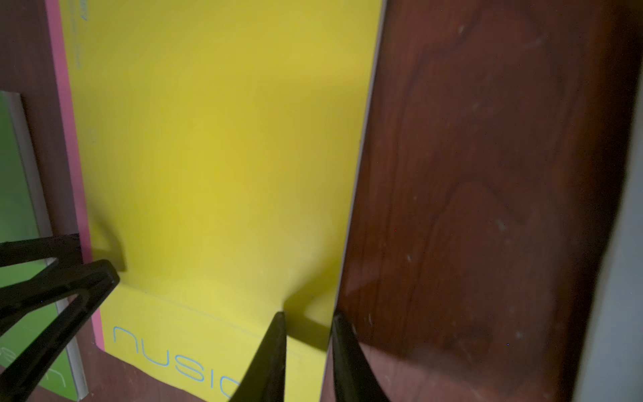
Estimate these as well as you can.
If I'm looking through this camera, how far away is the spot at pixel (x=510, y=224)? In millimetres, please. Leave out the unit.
69
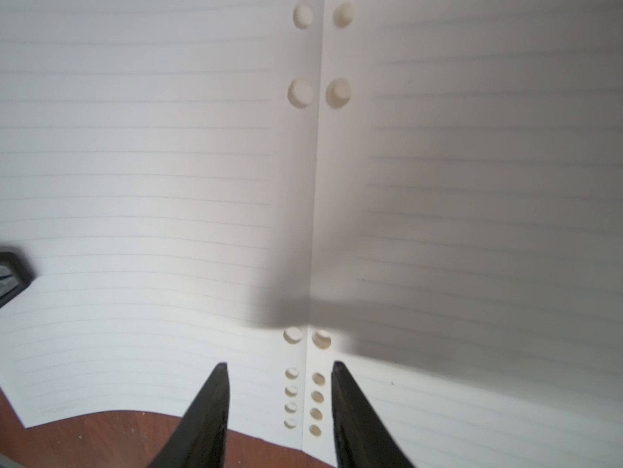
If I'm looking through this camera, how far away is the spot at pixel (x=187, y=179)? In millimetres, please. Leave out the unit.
95
